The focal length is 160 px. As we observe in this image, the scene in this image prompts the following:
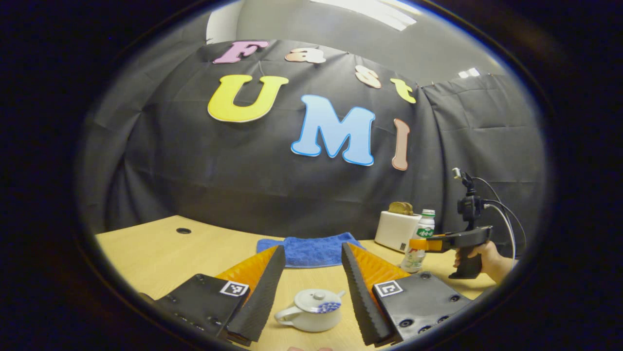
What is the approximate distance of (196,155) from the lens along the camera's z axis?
1.661ft

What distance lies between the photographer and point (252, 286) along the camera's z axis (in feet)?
0.236

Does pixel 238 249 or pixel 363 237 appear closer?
pixel 238 249

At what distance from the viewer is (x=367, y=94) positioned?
726mm

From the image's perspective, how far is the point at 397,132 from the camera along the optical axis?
0.743m

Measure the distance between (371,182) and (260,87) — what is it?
74.0 centimetres

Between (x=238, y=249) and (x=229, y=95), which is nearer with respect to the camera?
(x=238, y=249)

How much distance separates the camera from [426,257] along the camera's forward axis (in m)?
0.388

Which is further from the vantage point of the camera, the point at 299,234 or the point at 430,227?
the point at 299,234

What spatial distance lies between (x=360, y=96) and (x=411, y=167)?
0.542 metres

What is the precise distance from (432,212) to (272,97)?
77.9cm

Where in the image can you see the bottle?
[412, 261]

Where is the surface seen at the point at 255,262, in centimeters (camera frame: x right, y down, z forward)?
(-4.9, 8.2, 10.7)

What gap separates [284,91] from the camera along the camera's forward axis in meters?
0.615

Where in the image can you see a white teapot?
[311, 314]

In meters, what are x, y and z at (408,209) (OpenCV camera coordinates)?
(0.397, 0.149, 0.528)

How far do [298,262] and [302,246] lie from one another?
0.100 meters

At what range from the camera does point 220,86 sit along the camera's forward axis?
0.534m

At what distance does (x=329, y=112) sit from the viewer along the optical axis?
64.9 centimetres
